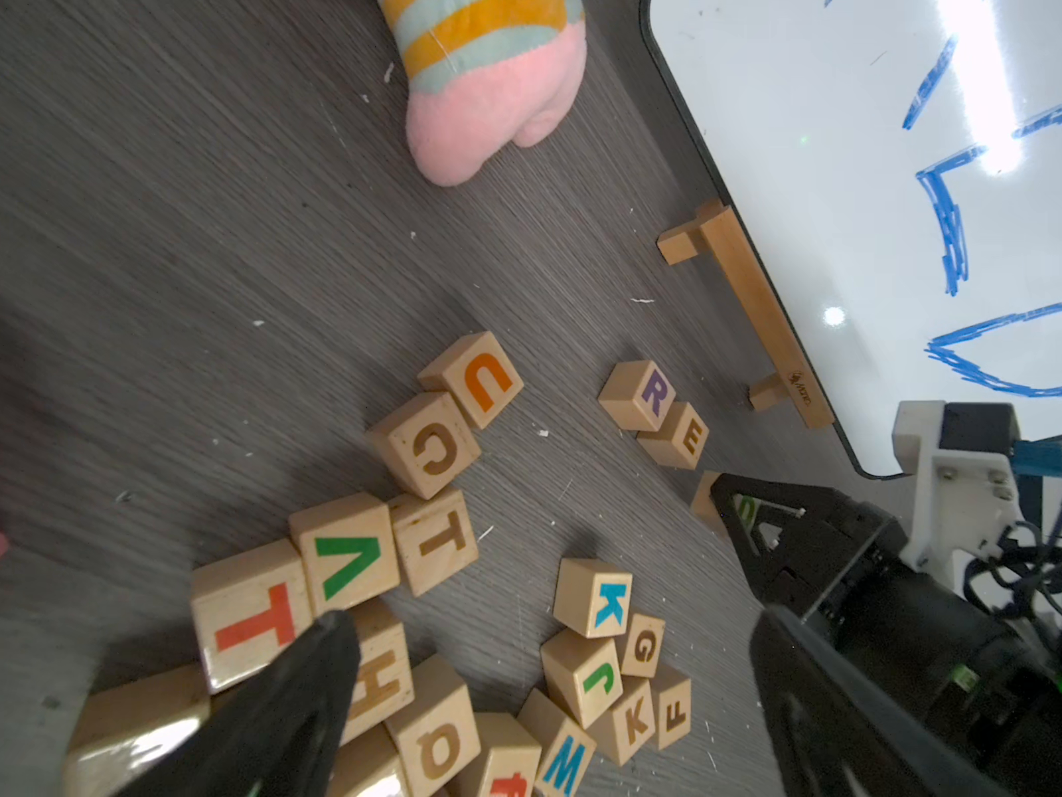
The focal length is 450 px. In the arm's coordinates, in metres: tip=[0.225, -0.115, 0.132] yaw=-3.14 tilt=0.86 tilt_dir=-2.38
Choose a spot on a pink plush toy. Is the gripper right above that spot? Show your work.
Pink plush toy: at (492, 56)
Spot straight below the gripper: (391, 548)
Error right in the image ≈ 0.018 m
Error up in the image ≈ 0.164 m
Image right, in the arm's axes = (cos(yaw), sin(yaw)) = (cos(-3.14), sin(-3.14)) = (-1.000, -0.002)
Image up, in the arm's axes = (-sin(yaw), cos(yaw)) = (0.002, -1.000)
Move = error right · image right + error up · image up = 0.018 · (-1.000, -0.002) + 0.164 · (0.002, -1.000) = (-0.018, -0.164) m
Goal = tip + move = (0.225, -0.115) + (-0.018, -0.164) = (0.207, -0.279) m
Length of the move = √((-0.018)² + (-0.164)²) = 0.165 m
Lined up (within 0.02 m)? 0.165 ≥ 0.02, so no
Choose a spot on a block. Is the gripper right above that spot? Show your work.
Block: at (249, 602)
Spot straight below the gripper: (391, 548)
Error right in the image ≈ -0.043 m
Error up in the image ≈ -0.008 m
Image right, in the arm's axes = (cos(yaw), sin(yaw)) = (cos(-3.14), sin(-3.14)) = (-1.000, -0.002)
Image up, in the arm's axes = (-sin(yaw), cos(yaw)) = (0.002, -1.000)
Move = error right · image right + error up · image up = -0.043 · (-1.000, -0.002) + (-0.008) · (0.002, -1.000) = (0.043, 0.008) m
Goal = tip + move = (0.225, -0.115) + (0.043, 0.008) = (0.268, -0.107) m
Length of the move = √(0.043² + 0.008²) = 0.044 m
Lined up (within 0.02 m)? 0.044 ≥ 0.02, so no
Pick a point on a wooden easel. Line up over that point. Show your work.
Wooden easel: at (714, 234)
Spot straight below the gripper: (391, 548)
Error right in the image ≈ 0.184 m
Error up in the image ≈ 0.150 m
Image right, in the arm's axes = (cos(yaw), sin(yaw)) = (cos(-3.14), sin(-3.14)) = (-1.000, -0.002)
Image up, in the arm's axes = (-sin(yaw), cos(yaw)) = (0.002, -1.000)
Move = error right · image right + error up · image up = 0.184 · (-1.000, -0.002) + 0.150 · (0.002, -1.000) = (-0.184, -0.150) m
Goal = tip + move = (0.225, -0.115) + (-0.184, -0.150) = (0.041, -0.265) m
Length of the move = √((-0.184)² + (-0.150)²) = 0.237 m
Lined up before the move (within 0.02 m)? 0.237 ≥ 0.02, so no
